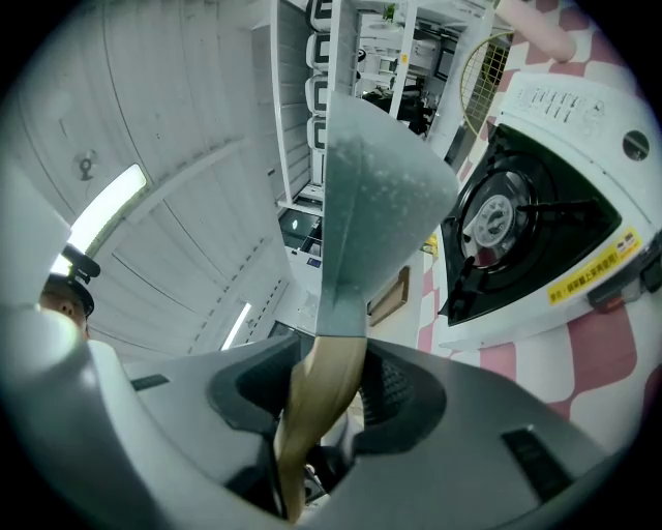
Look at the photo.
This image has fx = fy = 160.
[INFO] camera range to the point at (239, 229): 2.31 m
[INFO] closer to viewer the point at (301, 181) vs the point at (286, 127): The point at (286, 127)
[INFO] nearer item, the point at (242, 160) vs the point at (409, 277): The point at (242, 160)
[INFO] the point at (323, 322) z distance from camera: 0.08 m
[INFO] sensor-to-point at (451, 239) distance: 0.23 m
[INFO] est. distance the point at (239, 229) to the point at (301, 181): 1.35 m
[INFO] measured distance the point at (323, 322) to the point at (286, 127): 1.58 m
